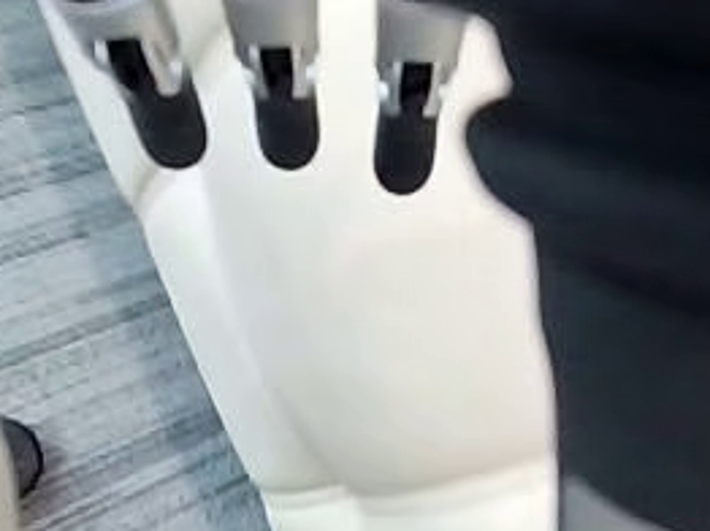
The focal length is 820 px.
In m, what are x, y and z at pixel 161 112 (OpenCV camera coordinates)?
(-0.035, -0.027, 0.151)

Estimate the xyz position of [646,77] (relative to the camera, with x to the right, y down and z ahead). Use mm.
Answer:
(18, -12, 51)

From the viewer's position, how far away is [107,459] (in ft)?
1.92

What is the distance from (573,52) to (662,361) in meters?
0.02

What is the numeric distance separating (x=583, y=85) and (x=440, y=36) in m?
0.08

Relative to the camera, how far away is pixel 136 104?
0.488ft

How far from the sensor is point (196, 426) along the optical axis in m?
0.61

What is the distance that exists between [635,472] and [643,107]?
2.8 cm

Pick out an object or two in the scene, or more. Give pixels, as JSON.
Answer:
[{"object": "cream sofa", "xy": [353, 356]}]

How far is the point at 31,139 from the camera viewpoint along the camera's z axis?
2.022ft

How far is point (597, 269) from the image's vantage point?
0.06 meters

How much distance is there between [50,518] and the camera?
22.13 inches

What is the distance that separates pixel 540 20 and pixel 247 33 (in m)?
0.10

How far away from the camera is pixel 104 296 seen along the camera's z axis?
1.996 feet

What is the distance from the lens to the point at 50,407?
0.58 meters
